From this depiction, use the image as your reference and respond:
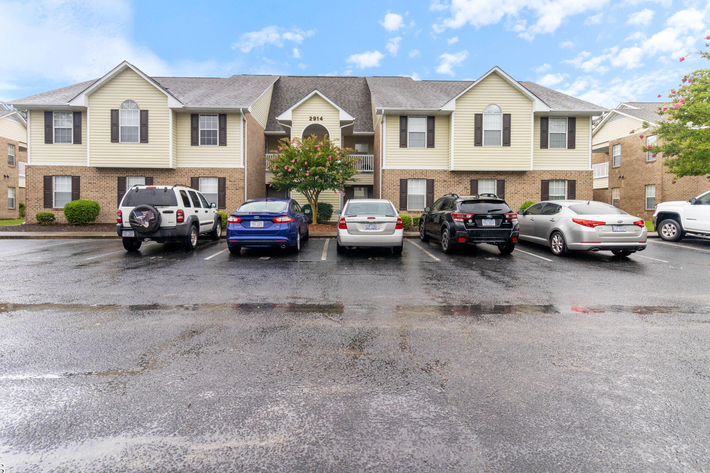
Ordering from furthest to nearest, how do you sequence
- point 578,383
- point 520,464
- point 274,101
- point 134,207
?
point 274,101 > point 134,207 > point 578,383 > point 520,464

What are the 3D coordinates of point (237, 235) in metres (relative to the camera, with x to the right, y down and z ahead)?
(-3.11, -0.03, 10.42)

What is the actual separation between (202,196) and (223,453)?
1244 centimetres

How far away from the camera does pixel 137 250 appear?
11652 millimetres

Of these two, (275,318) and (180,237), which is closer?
(275,318)

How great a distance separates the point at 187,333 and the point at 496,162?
19.4 metres

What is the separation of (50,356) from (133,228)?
764 cm

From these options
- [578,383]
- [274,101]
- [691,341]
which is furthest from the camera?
[274,101]

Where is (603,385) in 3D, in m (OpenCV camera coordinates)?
(2.04, 1.23, 3.31)

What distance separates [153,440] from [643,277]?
9.27 metres

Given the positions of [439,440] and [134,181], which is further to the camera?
[134,181]

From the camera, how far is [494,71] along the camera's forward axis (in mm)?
20549

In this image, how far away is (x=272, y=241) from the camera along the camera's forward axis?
10.4 meters

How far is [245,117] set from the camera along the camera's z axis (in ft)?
68.6

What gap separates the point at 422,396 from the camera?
10.1 ft

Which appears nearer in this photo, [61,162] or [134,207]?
[134,207]

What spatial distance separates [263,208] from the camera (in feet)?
35.4

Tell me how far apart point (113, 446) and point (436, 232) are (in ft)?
36.3

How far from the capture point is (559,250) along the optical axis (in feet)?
36.5

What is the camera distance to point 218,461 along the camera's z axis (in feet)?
7.43

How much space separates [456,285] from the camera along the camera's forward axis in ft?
24.2

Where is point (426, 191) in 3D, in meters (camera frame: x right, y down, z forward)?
(3.83, -2.38, 21.35)

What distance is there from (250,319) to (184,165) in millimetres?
18427
